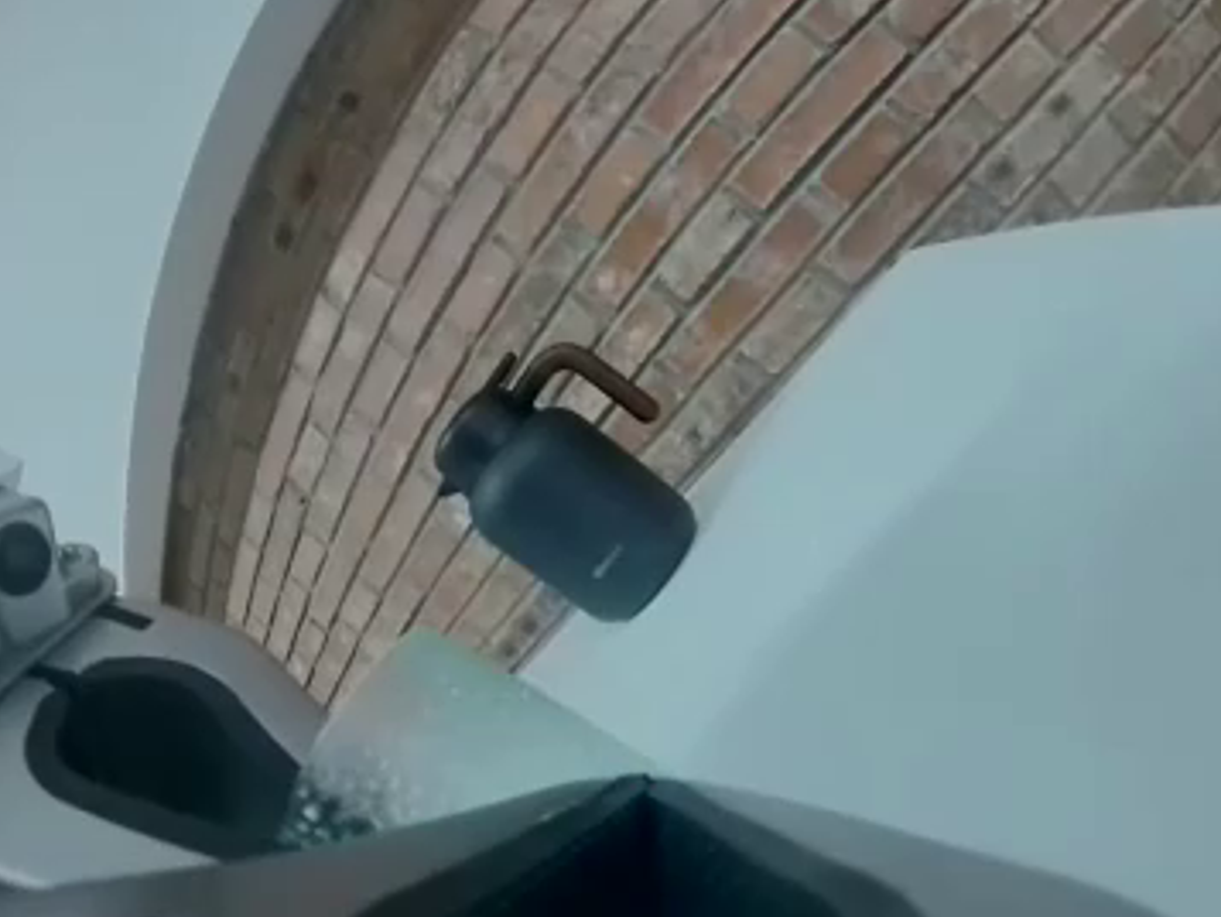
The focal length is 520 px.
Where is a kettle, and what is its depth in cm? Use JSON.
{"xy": [569, 494], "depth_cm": 38.5}
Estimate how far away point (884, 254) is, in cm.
45.7
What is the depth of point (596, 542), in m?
0.39
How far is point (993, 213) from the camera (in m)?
0.42
